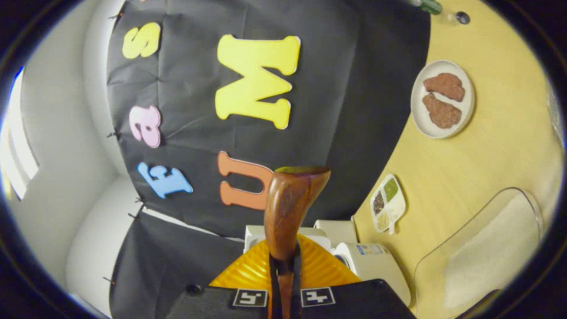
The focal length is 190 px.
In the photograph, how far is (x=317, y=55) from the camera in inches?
20.86

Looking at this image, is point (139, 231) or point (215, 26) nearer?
point (215, 26)

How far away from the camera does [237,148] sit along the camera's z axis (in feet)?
2.56

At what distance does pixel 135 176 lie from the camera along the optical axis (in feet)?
3.12

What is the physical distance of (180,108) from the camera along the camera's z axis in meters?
0.71

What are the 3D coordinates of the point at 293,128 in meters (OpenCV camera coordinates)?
(0.039, -0.130, 0.698)

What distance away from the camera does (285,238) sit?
0.10 metres

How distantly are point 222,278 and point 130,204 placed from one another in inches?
61.87

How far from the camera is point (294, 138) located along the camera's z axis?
717 mm

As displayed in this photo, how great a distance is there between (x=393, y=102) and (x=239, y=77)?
56.8cm

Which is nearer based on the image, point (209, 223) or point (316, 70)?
point (316, 70)

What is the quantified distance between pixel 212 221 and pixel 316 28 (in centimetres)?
119.0

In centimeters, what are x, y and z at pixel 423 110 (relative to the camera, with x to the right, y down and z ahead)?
(37.1, -14.7, 38.2)

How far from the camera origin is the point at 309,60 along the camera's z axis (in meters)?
0.55

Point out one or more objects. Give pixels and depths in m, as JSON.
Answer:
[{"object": "cooker", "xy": [371, 262], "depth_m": 0.318}, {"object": "small divided dish", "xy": [389, 202], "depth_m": 0.498}, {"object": "spoon", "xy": [288, 209], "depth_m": 0.096}]

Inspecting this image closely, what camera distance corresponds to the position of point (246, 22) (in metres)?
0.49

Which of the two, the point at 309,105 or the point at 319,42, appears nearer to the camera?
the point at 319,42

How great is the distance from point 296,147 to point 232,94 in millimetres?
337
